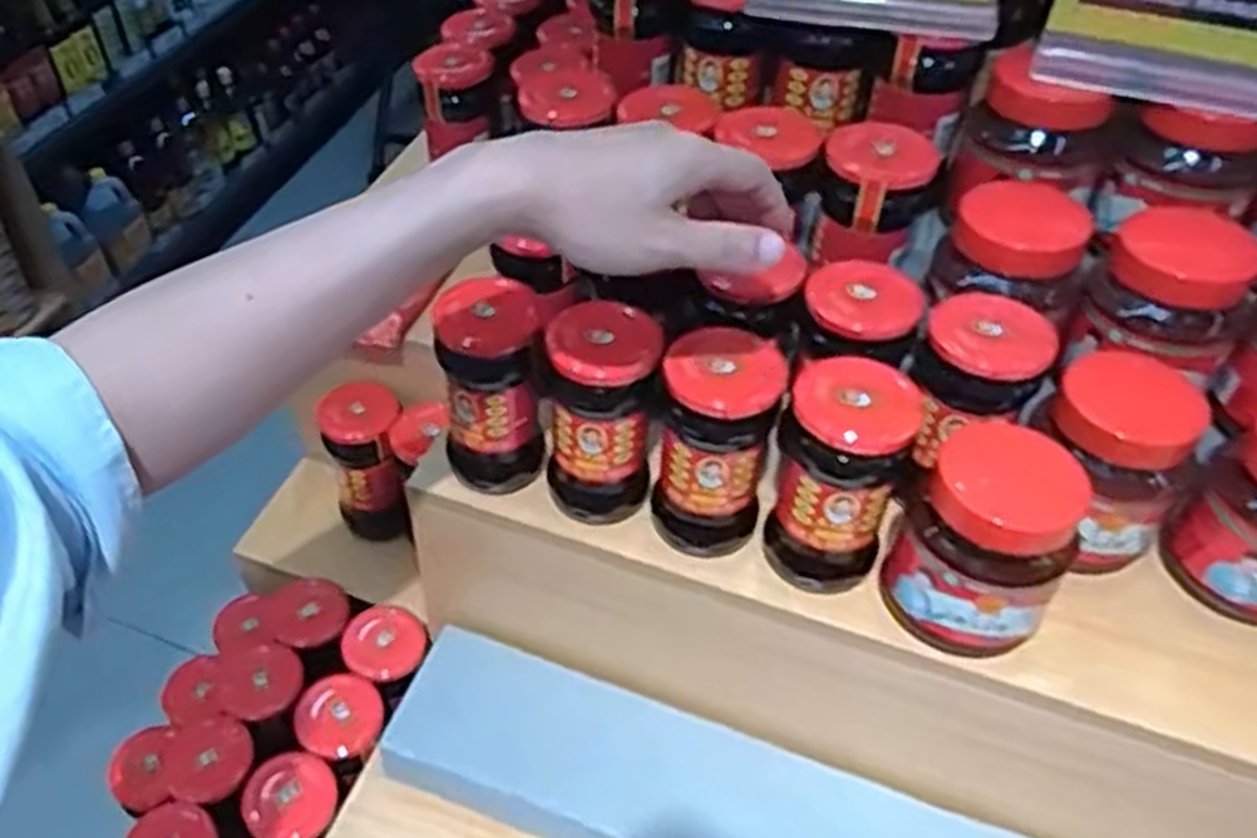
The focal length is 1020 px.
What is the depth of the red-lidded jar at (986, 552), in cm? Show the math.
Edges: (1041, 433), (928, 645)
True span ≈ 12.9 cm
Span in pixels = √((1041 − 928)² + (645 − 433)²) = 240 px
Depth = focal length × true span / span in pixels = 1020 × 12.9 / 240 = 54.8 cm
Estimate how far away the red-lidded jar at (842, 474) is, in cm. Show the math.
Edges: (872, 359), (803, 589)
True span ≈ 13.6 cm
Span in pixels = √((872 − 803)² + (589 − 359)²) = 240 px
Depth = focal length × true span / span in pixels = 1020 × 13.6 / 240 = 57.8 cm
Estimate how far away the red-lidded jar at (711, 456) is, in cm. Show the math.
Edges: (736, 328), (684, 553)
True span ≈ 13.7 cm
Span in pixels = √((736 − 684)² + (553 − 328)²) = 231 px
Depth = focal length × true span / span in pixels = 1020 × 13.7 / 231 = 60.5 cm
